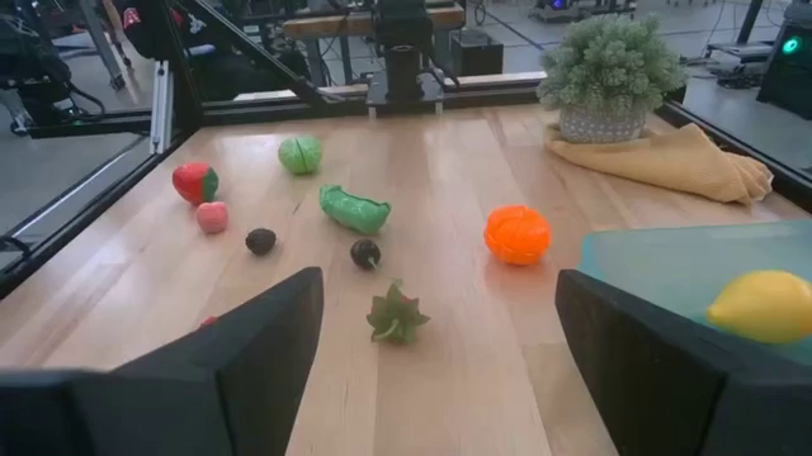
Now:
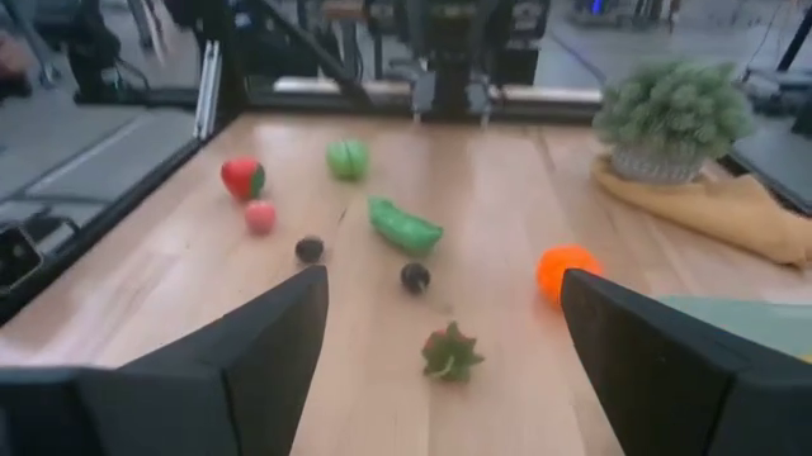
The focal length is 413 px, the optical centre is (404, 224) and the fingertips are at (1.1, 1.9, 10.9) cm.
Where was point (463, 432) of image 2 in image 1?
[410, 388]
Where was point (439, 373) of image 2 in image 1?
[382, 334]
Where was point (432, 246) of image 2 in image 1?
[381, 223]
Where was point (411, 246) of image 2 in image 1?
[361, 225]
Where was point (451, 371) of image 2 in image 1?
[394, 333]
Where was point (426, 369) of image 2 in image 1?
[373, 334]
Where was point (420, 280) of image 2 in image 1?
[370, 255]
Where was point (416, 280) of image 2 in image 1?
[366, 256]
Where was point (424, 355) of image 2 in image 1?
[370, 321]
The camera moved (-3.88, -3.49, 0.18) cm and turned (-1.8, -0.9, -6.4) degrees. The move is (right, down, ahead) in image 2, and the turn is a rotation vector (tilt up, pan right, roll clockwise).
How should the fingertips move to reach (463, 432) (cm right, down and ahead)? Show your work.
Same point in image 1: (410, 388)
Lens distortion: small
Corrected for the turn = (410, 388) rotated by (1.8, 0.9, 6.4) degrees = (399, 373)
Shift in x = 399 − 463 = -64 px
Pixels from centre = 399 − 404 = -5 px
Depth = (focal length × move right − pixels from centre × move ahead) ÷ shift = (413 × (-3.88) − (-5) × 0.18) ÷ (-64) = (-1602.44 − (-0.9)) ÷ (-64) = -1601.54 ÷ (-64) = 25.0 cm
Right of the camera = (x − centre x) × depth ÷ focal length = (463 − 404) × 25.0 ÷ 413 = 3.6 cm
Down from the camera = (y − centre y) × depth ÷ focal length = (432 − 224) × 25.0 ÷ 413 = 12.6 cm
From the fingertips = (right, down, depth) − fingertips = (3.6, 12.6, 25.0) − (1.1, 1.9, 10.9) = (2.5, 10.7, 14.1) cm
Between the fingers? no
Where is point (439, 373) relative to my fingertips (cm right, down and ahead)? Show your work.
Same point in image 1: (382, 334)
Lens distortion: small
Corrected for the turn = (382, 334) rotated by (1.8, 0.9, 6.4) degrees = (377, 317)
Shift in x = 377 − 439 = -62 px
Pixels from centre = 377 − 404 = -27 px
Depth = (focal length × move right − pixels from centre × move ahead) ÷ shift = (413 × (-3.88) − (-27) × 0.18) ÷ (-62) = (-1602.44 − (-4.86)) ÷ (-62) = -1597.58 ÷ (-62) = 25.8 cm
Right of the camera = (x − centre x) × depth ÷ focal length = (439 − 404) × 25.8 ÷ 413 = 2.2 cm
Down from the camera = (y − centre y) × depth ÷ focal length = (373 − 224) × 25.8 ÷ 413 = 9.3 cm
From the fingertips = (right, down, depth) − fingertips = (2.2, 9.3, 25.8) − (1.1, 1.9, 10.9) = (1.1, 7.4, 14.9) cm
Between the fingers? no
